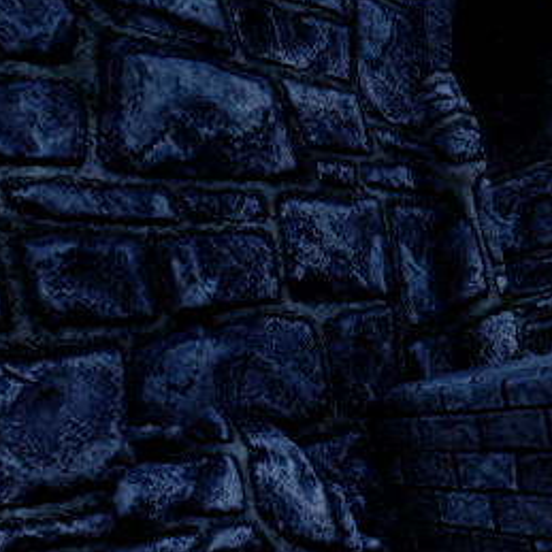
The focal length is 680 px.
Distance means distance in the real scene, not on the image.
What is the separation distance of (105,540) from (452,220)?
3.06 m

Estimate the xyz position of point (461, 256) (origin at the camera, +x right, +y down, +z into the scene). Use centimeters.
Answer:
(116, -8, 448)

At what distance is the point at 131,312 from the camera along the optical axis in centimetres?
276

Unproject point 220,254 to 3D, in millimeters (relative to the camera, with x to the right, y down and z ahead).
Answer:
(-260, -78, 3189)

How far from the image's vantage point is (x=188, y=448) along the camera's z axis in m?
2.70

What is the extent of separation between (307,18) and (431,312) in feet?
5.96

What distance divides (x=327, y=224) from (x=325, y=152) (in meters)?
0.41

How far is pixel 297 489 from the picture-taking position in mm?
2778

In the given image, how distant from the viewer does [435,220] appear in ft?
15.0

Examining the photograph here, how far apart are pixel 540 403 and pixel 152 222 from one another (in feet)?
5.82

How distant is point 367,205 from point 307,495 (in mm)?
1869

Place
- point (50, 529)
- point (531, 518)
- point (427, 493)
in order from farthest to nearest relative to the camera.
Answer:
point (427, 493) → point (531, 518) → point (50, 529)

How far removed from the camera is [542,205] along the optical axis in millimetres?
7451

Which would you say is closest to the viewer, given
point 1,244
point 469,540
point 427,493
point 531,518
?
point 1,244

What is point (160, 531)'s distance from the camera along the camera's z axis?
2431 millimetres

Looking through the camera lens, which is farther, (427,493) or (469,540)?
(427,493)

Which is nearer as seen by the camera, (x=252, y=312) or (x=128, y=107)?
(x=128, y=107)

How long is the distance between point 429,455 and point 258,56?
2191 mm

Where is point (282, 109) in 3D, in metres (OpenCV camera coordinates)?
(0.02, -0.82, 3.75)

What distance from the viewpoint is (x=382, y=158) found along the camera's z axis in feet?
14.1

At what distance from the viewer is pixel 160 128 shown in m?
3.13

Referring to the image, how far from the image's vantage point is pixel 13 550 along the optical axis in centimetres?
232

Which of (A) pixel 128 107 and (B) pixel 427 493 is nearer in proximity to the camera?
(A) pixel 128 107
